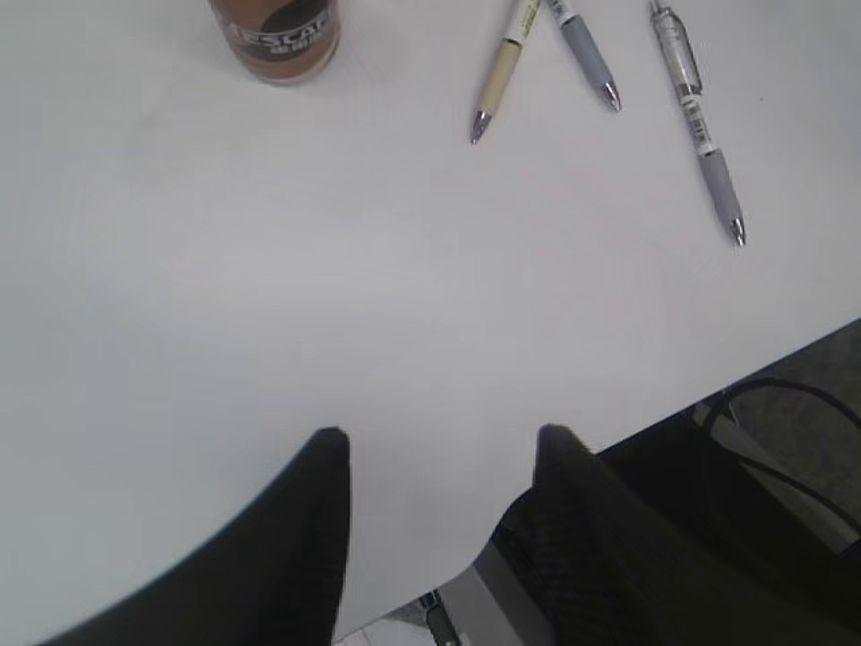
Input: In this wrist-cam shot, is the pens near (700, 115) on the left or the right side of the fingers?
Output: right
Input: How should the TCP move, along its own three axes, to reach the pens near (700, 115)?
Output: right: 14.5 centimeters, then up: 3.6 centimeters, then forward: 28.3 centimeters
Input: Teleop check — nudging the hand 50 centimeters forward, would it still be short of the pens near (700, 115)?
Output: no
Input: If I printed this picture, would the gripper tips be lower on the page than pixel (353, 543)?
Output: no
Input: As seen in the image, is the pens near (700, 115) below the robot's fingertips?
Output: no
